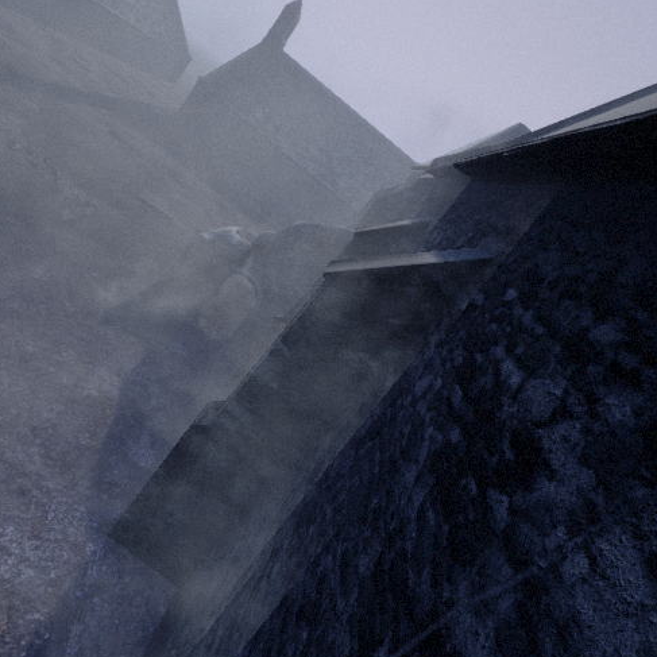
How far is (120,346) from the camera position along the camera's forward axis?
351 inches

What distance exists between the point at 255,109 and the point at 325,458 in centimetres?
3535

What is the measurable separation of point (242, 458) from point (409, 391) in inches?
101

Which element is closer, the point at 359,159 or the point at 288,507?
the point at 288,507

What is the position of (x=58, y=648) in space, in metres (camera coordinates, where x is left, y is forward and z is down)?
(2.93, 4.83, 3.44)

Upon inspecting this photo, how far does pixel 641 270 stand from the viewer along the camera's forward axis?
226 centimetres

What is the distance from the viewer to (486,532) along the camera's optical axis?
6.60 feet

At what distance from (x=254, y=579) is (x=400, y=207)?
60.3 feet

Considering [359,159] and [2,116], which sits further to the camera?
[359,159]

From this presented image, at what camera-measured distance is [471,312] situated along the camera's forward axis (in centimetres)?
377

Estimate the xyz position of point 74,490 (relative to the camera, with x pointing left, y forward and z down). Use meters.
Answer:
(3.59, 6.15, 2.26)

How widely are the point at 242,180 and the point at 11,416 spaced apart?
2599 centimetres

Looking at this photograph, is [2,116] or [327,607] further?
[2,116]

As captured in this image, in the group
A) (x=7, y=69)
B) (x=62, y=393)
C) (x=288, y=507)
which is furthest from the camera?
(x=7, y=69)

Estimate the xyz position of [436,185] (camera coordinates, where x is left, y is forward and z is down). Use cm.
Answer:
(-286, 1136, -384)

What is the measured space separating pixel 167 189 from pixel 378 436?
17.5 meters

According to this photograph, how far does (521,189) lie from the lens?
192 inches

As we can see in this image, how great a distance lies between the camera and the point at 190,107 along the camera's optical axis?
32.8m

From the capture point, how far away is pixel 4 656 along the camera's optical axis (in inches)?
177

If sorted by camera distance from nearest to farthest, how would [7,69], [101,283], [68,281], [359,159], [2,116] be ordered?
[68,281] < [101,283] < [2,116] < [7,69] < [359,159]

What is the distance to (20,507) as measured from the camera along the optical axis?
18.2 feet

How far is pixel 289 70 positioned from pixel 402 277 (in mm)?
39158

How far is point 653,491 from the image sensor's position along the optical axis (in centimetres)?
151
